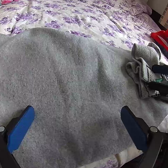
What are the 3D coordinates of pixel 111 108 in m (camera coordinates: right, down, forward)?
(0.036, 0.032, 0.134)

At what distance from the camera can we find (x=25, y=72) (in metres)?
0.118

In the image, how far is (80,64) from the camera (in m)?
0.149

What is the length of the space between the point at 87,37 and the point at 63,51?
0.391ft

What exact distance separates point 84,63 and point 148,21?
87.2 cm

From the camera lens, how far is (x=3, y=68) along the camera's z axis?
108mm

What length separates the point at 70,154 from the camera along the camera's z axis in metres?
0.092

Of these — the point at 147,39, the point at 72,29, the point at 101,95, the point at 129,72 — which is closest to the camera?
the point at 101,95

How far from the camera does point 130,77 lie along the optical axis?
169mm

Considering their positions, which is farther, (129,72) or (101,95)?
(129,72)

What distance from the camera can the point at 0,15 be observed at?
195 mm

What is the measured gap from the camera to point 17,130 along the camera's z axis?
0.226ft

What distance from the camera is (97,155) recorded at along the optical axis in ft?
0.325

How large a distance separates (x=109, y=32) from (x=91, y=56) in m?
0.192

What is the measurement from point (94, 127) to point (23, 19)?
12.40 inches

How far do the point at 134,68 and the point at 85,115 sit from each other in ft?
0.390

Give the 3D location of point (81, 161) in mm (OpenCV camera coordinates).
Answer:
(-1, 83, 91)

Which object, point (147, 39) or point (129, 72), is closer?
point (129, 72)

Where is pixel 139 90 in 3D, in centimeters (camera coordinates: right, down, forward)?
(9.3, 1.1, 15.9)

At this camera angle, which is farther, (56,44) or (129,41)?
(129,41)

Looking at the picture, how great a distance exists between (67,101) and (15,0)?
501 millimetres

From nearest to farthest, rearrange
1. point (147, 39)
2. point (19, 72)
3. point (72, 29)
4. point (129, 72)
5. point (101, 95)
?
1. point (19, 72)
2. point (101, 95)
3. point (129, 72)
4. point (72, 29)
5. point (147, 39)

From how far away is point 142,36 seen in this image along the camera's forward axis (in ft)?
1.328
